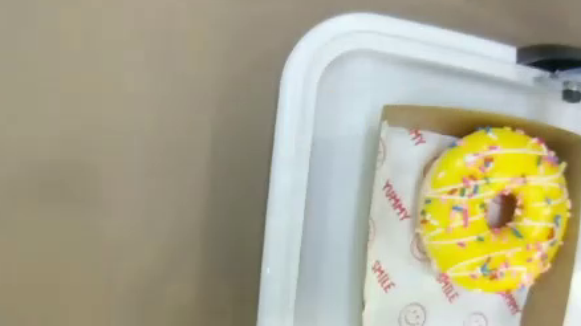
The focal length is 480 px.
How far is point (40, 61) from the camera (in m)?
0.224
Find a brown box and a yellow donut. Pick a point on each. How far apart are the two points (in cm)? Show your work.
Brown box: at (543, 316), depth ~ 28.0 cm
Yellow donut: at (499, 161), depth ~ 24.0 cm
Offset in the image plane ~ 10.1 cm
Depth offset = 28.0 - 24.0 = 4.0 cm
Straight-line distance = sqrt(offset in the image plane**2 + depth offset**2) = sqrt(10.1**2 + 4.0**2) = 10.9 cm
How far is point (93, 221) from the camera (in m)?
0.244
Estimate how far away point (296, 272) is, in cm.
24.5
